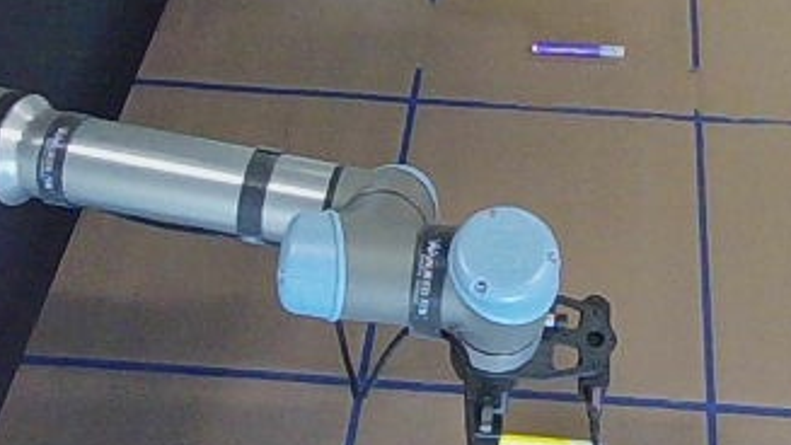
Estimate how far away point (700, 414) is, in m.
1.002
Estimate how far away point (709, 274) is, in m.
1.099
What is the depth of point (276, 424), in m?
0.997
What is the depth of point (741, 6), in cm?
135.6
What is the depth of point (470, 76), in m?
1.273
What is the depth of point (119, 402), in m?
1.008
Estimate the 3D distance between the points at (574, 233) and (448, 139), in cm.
22.3
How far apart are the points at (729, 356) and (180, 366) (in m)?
0.636
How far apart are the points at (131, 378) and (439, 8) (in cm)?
65.5
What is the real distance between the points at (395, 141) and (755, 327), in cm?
52.7
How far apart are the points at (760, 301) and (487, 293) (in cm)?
59.4
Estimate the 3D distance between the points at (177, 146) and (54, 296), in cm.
48.3
